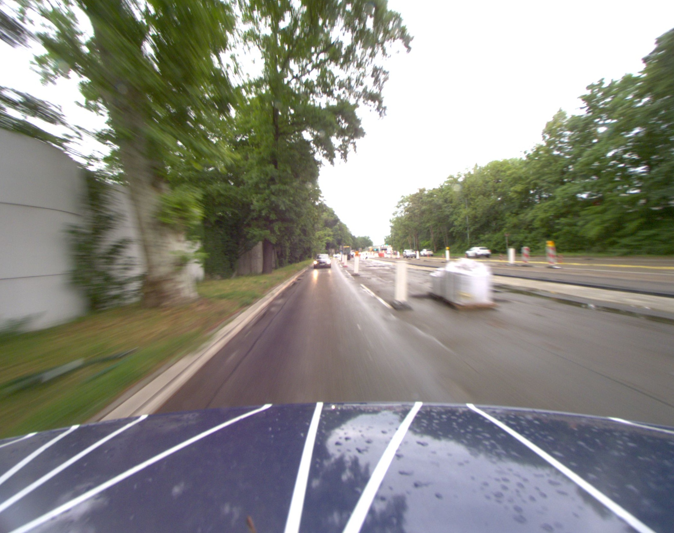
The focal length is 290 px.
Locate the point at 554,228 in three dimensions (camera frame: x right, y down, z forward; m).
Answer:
(26.77, -4.78, 37.85)

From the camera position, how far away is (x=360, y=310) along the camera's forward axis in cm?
861

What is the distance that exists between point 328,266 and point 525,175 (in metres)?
27.1

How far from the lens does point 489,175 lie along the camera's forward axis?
144 feet

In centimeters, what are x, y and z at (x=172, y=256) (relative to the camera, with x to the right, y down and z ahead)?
(-406, -24, 693)

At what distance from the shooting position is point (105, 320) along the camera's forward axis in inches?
270

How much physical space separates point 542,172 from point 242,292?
40.1 meters

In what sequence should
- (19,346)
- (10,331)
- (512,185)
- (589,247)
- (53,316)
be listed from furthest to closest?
(512,185) → (589,247) → (53,316) → (10,331) → (19,346)

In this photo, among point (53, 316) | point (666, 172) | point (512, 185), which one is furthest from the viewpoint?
point (512, 185)

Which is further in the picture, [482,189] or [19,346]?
[482,189]

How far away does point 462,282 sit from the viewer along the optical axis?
7597 millimetres

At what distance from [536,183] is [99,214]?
45253mm

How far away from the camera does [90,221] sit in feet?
26.9

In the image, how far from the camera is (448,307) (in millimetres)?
7943

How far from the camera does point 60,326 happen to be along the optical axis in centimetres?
646

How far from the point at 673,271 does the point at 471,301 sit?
14.2 metres

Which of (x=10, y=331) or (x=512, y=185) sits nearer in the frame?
(x=10, y=331)

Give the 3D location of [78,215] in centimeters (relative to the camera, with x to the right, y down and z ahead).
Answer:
(-701, -136, 745)

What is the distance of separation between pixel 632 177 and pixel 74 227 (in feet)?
130

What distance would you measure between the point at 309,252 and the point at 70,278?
169 ft

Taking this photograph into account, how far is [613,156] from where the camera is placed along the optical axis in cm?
2516

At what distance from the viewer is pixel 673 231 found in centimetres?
2243

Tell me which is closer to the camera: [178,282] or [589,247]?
[178,282]
